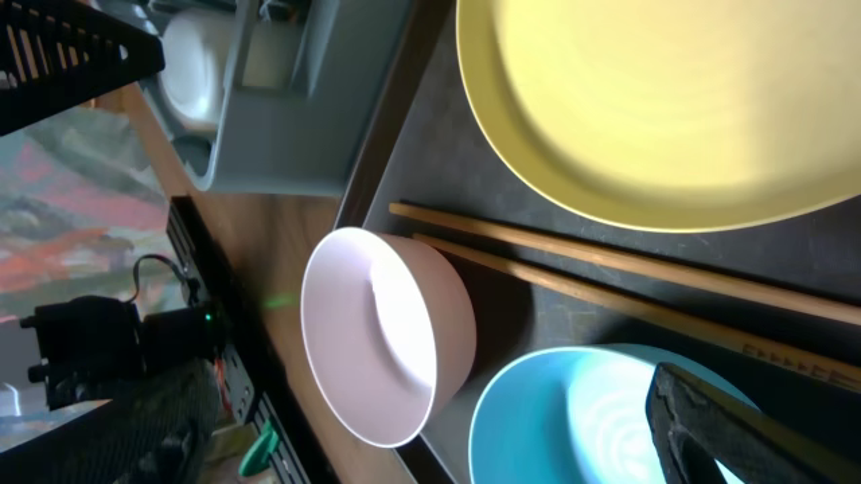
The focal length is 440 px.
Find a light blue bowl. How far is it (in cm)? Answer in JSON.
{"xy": [560, 430], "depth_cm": 20.3}
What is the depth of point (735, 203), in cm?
14.4
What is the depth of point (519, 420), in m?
0.192
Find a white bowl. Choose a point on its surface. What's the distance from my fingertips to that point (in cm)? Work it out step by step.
Where the fingertips would meet: pixel (425, 400), depth ≈ 9.5 cm
White bowl: pixel (386, 307), depth ≈ 28.8 cm
Ahead = object depth - fingertip depth = 28.8 - 9.5 = 19.3 cm
Right of the fingertips ≈ -2.6 cm
Down from the fingertips ≈ 0.9 cm
Total distance = √(ahead² + right² + down²) = √(19.3² + (-2.6)² + 0.9²) = 19.5 cm
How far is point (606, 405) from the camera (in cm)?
19.1
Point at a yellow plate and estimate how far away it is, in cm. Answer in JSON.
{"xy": [667, 108], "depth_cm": 16.2}
